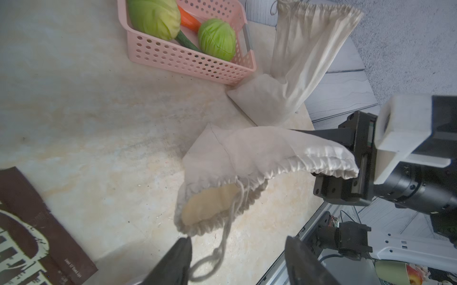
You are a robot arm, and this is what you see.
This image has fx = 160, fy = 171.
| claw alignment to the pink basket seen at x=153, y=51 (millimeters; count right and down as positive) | -150, -109 |
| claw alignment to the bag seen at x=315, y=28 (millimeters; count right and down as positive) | 165, -151 |
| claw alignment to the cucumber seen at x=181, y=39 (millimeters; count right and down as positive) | -120, -139 |
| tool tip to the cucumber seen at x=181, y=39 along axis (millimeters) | 378 |
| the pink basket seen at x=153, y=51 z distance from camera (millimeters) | 298 |
